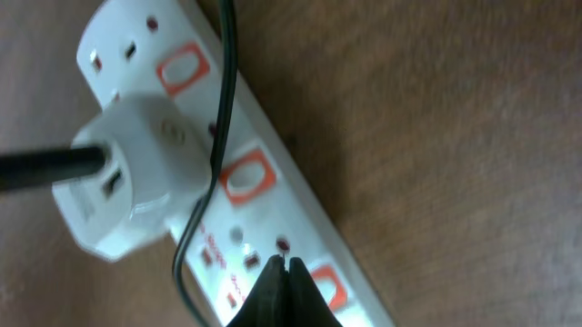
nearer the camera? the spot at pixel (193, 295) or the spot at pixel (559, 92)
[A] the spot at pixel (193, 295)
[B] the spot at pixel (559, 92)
B
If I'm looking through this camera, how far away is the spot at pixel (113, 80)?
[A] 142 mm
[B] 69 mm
A
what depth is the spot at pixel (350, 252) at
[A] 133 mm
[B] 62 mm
A
